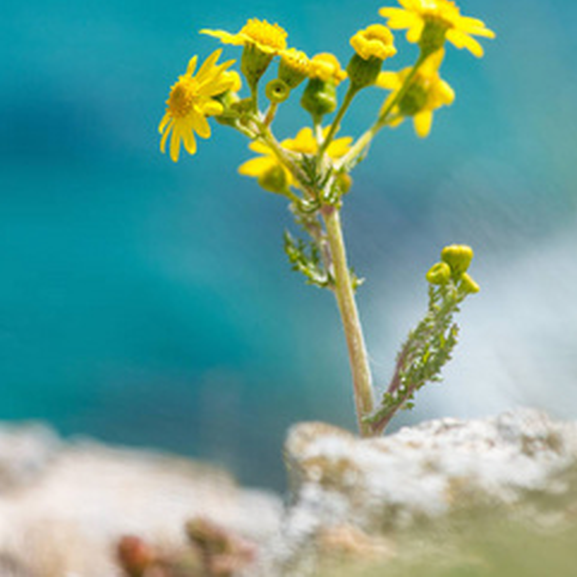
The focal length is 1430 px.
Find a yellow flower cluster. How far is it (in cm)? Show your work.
Pixel: (322, 80)
Edges: (161, 123), (494, 34)
Span in pixels = √((494 - 161)² + (123 - 34)²) = 345 px
Real span ≈ 7.5 cm
Depth = focal length · real span / span in pixels = 1430 · 7.5 / 345 = 31.1 cm
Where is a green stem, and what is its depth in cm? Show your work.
Pixel: (350, 319)
Edges: (329, 207), (369, 434)
Span in pixels = √((369 - 329)² + (434 - 207)²) = 230 px
Real span ≈ 5.1 cm
Depth = focal length · real span / span in pixels = 1430 · 5.1 / 230 = 31.7 cm
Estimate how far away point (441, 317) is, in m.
0.31
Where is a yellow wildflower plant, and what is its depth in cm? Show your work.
Pixel: (336, 159)
Edges: (283, 29), (408, 408)
Span in pixels = √((408 - 283)² + (408 - 29)²) = 399 px
Real span ≈ 8.7 cm
Depth = focal length · real span / span in pixels = 1430 · 8.7 / 399 = 31.2 cm
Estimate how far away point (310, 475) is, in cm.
23.1
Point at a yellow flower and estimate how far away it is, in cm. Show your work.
Pixel: (434, 15)
Edges: (384, 8), (492, 37)
Span in pixels = √((492 - 384)² + (37 - 8)²) = 112 px
Real span ≈ 2.3 cm
Depth = focal length · real span / span in pixels = 1430 · 2.3 / 112 = 29.4 cm
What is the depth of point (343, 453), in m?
0.23
